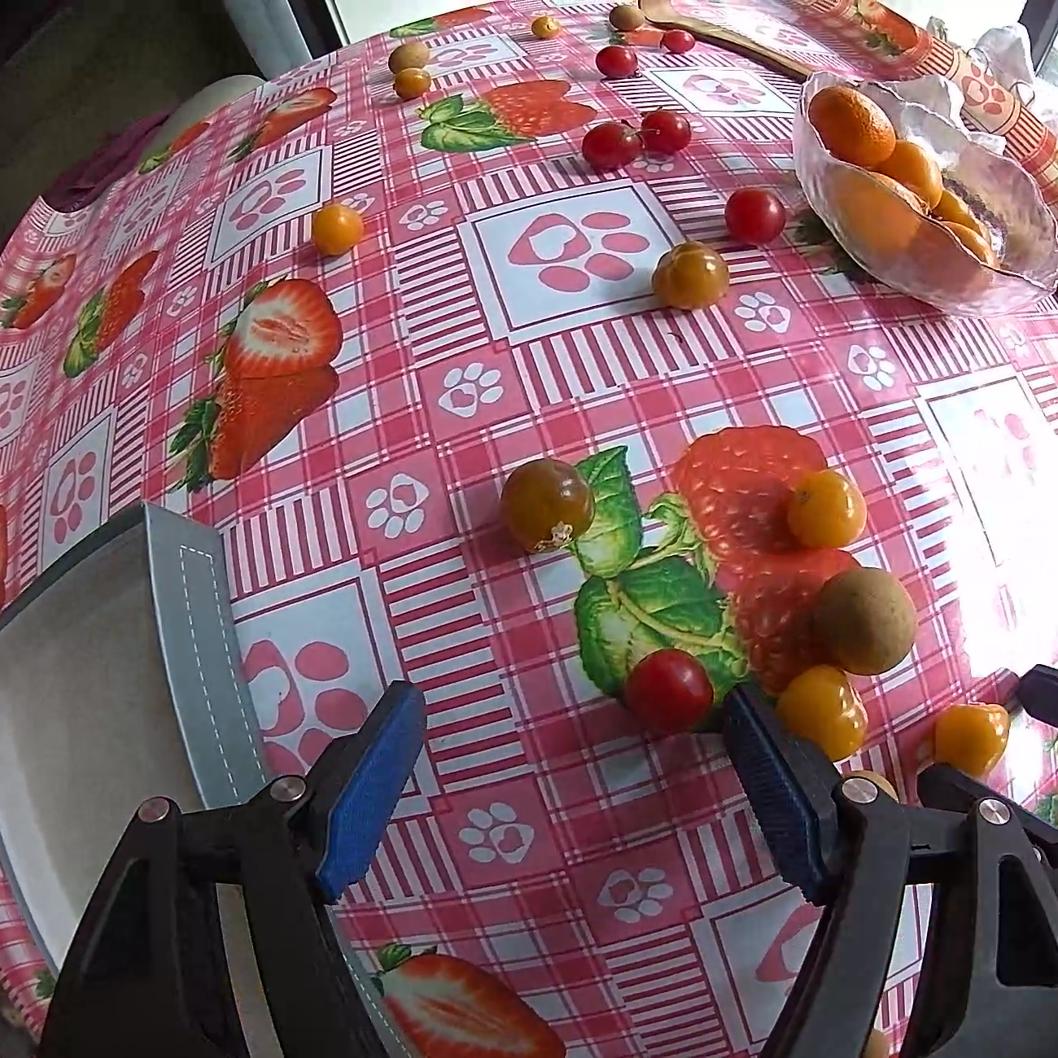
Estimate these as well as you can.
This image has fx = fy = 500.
Question: If you pull the brown longan located at (863,620) toward the centre of the photo, on which side of it are you, right or left?
Answer: Left.

Question: Taking x as the pixel column, increasing rightward, which object would argmin over x return: the brown longan located at (863,620) or the red cherry tomato located at (668,689)?
Answer: The red cherry tomato.

Question: Turn this picture through a half turn: is the orange fruit located at (823,709) then on the right or left of it?
Answer: Left.

